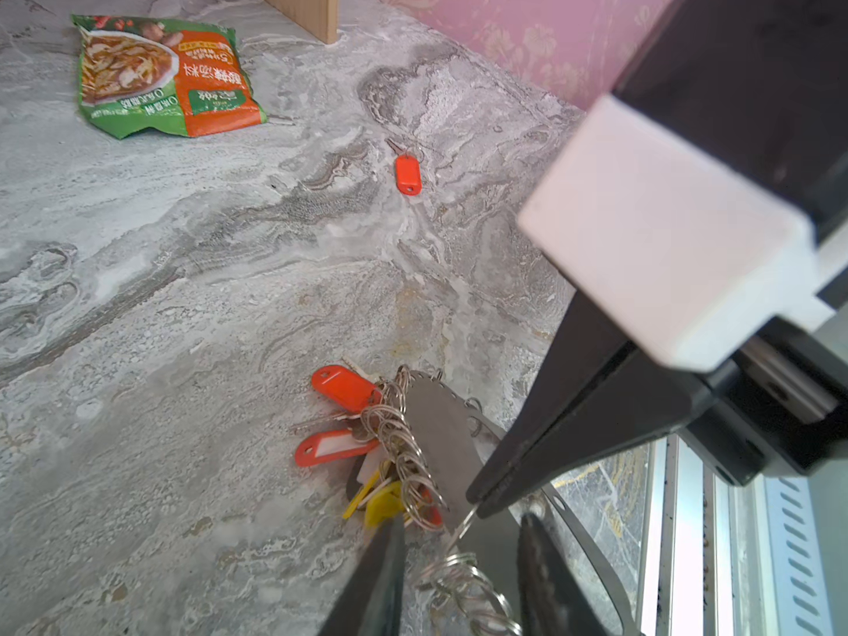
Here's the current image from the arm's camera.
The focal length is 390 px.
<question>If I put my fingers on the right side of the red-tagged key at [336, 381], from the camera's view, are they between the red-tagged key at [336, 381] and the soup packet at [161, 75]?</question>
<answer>No.</answer>
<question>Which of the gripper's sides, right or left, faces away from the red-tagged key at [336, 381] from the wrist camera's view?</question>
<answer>Right.</answer>
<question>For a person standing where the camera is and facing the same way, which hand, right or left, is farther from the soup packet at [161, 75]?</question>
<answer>Right.</answer>
